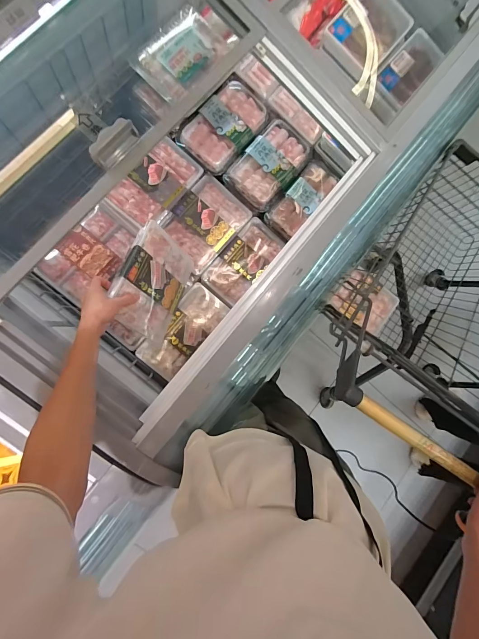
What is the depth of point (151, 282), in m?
0.695
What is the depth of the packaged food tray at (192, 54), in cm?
76.1
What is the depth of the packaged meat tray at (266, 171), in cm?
85.8
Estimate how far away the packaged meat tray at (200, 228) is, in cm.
84.0
